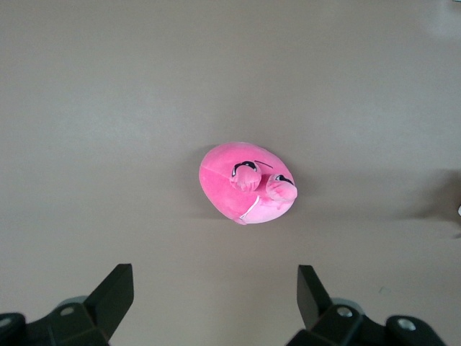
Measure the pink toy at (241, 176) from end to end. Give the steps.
True size ≈ 17.5 cm
Endpoints: (217, 145), (275, 218)
Apparent size = √((275 − 217)² + (218 − 145)²) = 93 px
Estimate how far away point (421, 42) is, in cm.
59.8
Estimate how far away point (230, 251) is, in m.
0.638
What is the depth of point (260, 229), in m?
0.635
